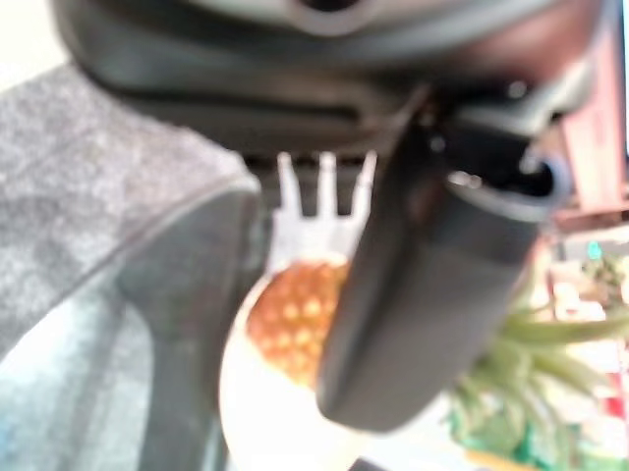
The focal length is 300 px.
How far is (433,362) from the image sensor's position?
6.4cm

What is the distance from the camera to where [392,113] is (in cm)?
5.4

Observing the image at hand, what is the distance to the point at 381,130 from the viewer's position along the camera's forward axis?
0.06 m

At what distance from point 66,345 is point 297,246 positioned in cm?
17.1

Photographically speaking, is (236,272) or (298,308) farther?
(236,272)

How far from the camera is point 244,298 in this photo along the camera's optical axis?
8.86 inches

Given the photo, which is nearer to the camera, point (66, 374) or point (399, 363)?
point (399, 363)

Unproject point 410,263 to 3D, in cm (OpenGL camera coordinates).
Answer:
(1.4, -0.3, -5.2)

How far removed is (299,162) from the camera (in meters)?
0.10

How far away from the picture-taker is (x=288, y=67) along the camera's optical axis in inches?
1.74

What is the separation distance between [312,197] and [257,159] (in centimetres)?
3.9

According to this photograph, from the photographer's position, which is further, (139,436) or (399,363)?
(139,436)

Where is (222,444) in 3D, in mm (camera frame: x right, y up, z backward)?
(-69, -127, -193)

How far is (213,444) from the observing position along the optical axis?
190 mm

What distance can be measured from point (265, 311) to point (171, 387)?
0.322ft

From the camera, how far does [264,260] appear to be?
24.9 centimetres

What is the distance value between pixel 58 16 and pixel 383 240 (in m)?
0.06
